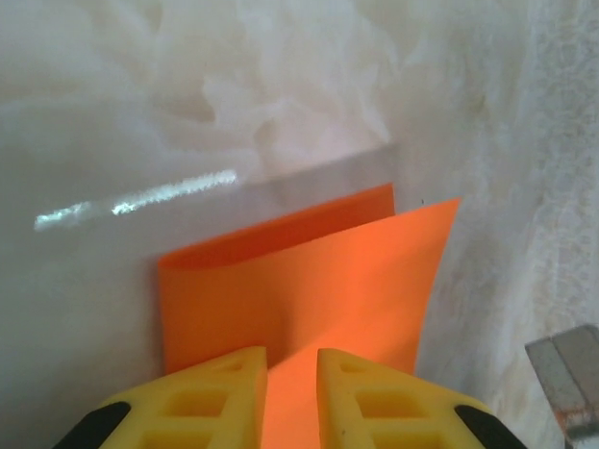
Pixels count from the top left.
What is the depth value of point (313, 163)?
~108 mm
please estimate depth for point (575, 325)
~371 mm
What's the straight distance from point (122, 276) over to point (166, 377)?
~21 mm
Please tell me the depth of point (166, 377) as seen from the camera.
~72 mm
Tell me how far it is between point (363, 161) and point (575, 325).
~371 mm
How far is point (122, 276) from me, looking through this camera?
~72 mm
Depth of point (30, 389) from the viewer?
~63 mm
